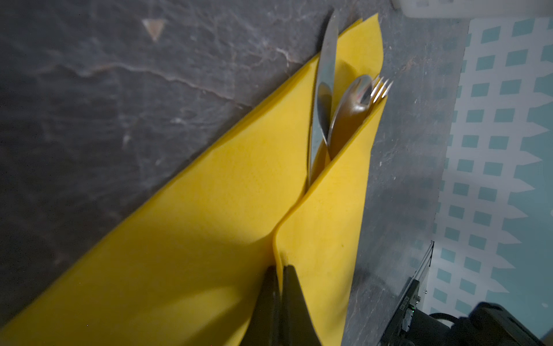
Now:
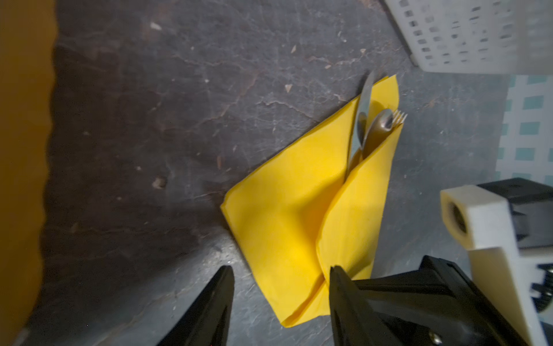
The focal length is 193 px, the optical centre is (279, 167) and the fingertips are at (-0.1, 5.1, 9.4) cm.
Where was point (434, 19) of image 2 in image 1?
out of view
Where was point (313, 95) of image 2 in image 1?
[230, 50]
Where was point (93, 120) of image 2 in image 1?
out of view
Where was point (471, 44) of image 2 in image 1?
out of view
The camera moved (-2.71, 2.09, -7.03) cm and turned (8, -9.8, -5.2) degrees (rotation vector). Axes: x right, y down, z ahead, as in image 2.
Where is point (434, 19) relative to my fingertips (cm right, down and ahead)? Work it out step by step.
Match in image 1: out of view, so can't triangulate
Depth ≈ 15.7 cm
Right of the camera ≈ 12.6 cm
Down from the camera ≈ -11.3 cm
Offset = (right, down, depth) - fingertips = (12.6, -11.3, 15.7) - (-0.1, 5.1, 9.4) = (12.7, -16.4, 6.3) cm
Between the fingers? no
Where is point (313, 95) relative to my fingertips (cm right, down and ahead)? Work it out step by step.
Match in image 1: (230, 50)
Lens distortion: small
Corrected for the turn = (230, 50) rotated by (-8, 9.8, 5.2) degrees = (275, 84)
Disparity in x = 275 - 313 = -38 px
Pixels from centre = 275 - 279 = -4 px
Depth = (focal length × move right - pixels from centre × move ahead) / disparity = (193 × (-2.71) - (-4) × (-7.03)) / (-38) = (-523.03 - 28.12) / (-38) = -551.15 / (-38) = 14.5 cm
Right of the camera ≈ 2.5 cm
Down from the camera ≈ -5.0 cm
Offset = (right, down, depth) - fingertips = (2.5, -5.0, 14.5) - (-0.1, 5.1, 9.4) = (2.6, -10.1, 5.1) cm
Between the fingers? no
